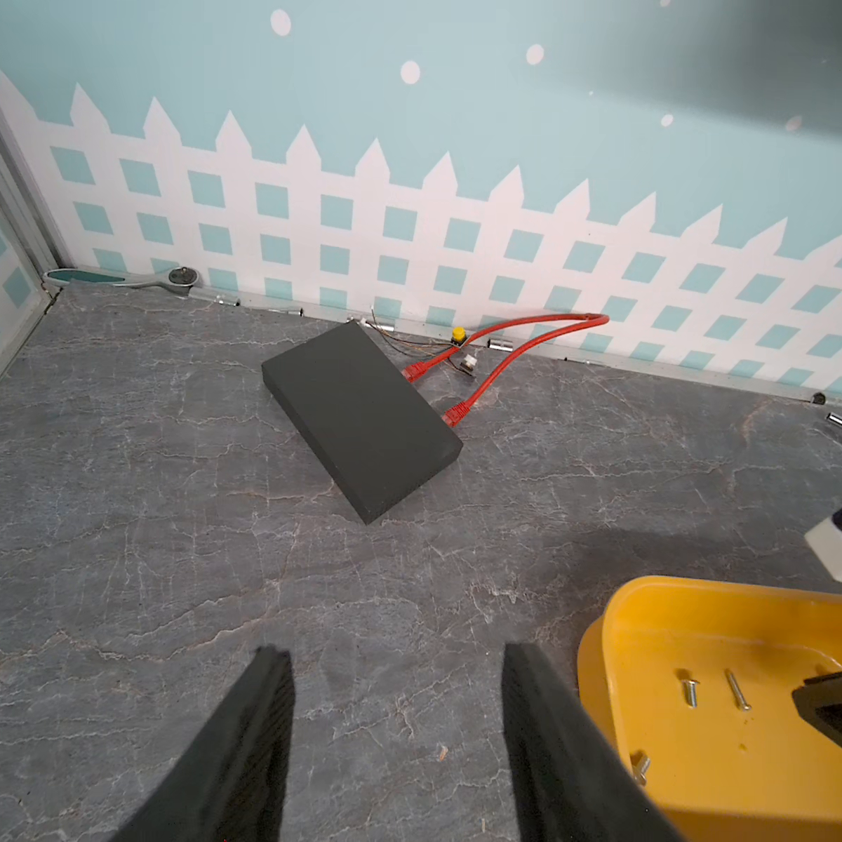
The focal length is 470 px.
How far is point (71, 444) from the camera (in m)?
0.370
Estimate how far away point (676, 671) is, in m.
0.335
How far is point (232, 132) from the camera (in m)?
0.389
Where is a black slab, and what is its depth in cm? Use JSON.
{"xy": [358, 419], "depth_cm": 38.9}
